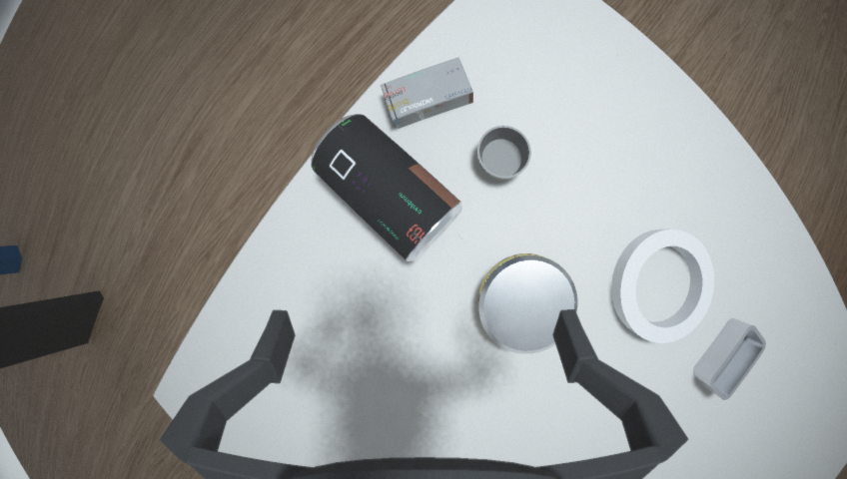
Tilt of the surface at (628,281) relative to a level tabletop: 0 degrees
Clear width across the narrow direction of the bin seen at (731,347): 34 mm
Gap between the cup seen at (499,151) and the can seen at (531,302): 65 mm
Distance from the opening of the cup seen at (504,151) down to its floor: 30 mm
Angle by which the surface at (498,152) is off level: 0 degrees
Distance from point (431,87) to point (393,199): 111 mm
